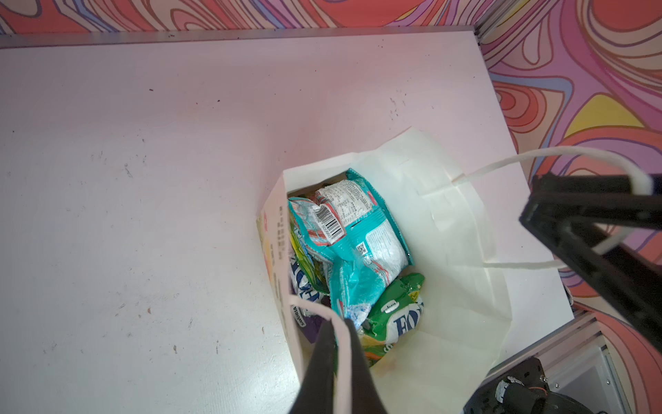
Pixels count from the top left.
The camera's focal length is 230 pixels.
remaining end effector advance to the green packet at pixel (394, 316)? 4.9 inches
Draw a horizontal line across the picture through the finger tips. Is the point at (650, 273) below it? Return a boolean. false
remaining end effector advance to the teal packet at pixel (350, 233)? 6.0 inches
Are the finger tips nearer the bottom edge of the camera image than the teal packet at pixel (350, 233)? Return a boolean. true
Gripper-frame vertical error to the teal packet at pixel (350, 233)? down: 2.2 inches
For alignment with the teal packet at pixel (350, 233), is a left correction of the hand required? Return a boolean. false
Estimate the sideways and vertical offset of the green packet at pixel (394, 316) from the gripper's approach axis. right: 2.9 inches, then down: 5.7 inches
